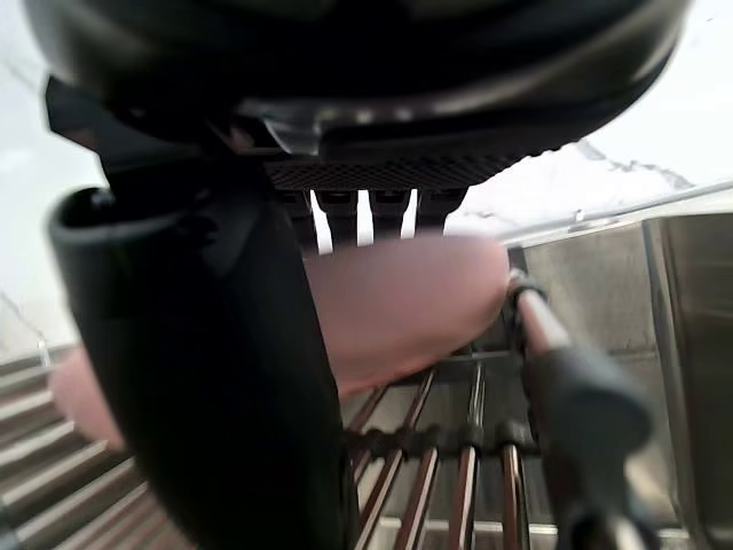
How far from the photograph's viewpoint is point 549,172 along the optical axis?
0.342 m

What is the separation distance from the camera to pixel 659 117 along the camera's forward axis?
1.009 ft

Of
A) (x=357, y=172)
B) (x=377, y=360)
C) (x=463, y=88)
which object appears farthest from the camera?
(x=377, y=360)

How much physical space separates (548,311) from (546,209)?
0.963 feet

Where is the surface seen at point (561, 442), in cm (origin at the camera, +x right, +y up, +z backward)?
(3.5, -3.0, -6.5)

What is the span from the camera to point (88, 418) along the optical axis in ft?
0.370

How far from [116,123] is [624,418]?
0.098 m

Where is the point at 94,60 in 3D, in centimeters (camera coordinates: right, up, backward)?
(-3.4, 2.7, -4.2)

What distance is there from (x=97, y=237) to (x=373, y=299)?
6.4 cm

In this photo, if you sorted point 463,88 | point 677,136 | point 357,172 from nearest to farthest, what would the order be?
point 463,88 → point 357,172 → point 677,136

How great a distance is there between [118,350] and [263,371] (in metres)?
0.019

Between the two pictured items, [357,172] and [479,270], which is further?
[479,270]

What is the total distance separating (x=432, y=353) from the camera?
0.334 feet

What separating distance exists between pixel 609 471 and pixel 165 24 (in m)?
0.092

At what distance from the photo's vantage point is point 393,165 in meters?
0.066

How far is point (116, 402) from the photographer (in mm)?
46

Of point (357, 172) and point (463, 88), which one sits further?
point (357, 172)

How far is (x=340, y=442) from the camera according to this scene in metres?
0.076

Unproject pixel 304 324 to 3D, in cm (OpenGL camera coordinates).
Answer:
(-1.2, -0.8, -6.2)

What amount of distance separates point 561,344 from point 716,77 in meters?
0.383

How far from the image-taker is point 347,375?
9.8 centimetres

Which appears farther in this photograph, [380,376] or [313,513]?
[380,376]

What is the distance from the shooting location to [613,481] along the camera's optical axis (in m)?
0.058
